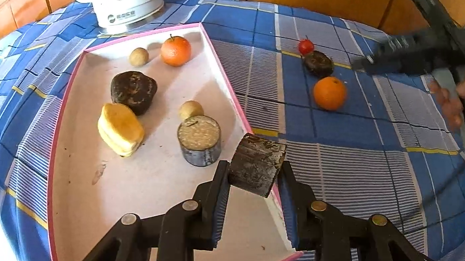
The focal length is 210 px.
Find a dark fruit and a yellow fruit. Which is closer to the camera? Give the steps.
Dark fruit: at (316, 61), depth ≈ 26.7 cm
Yellow fruit: at (190, 108), depth ≈ 17.8 cm
Depths: 17.8 < 26.7
Closer: yellow fruit
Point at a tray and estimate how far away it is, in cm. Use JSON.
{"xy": [94, 186], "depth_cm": 13.4}
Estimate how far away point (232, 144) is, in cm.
18.4
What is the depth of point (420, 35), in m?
0.131
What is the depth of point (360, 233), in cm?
6.1
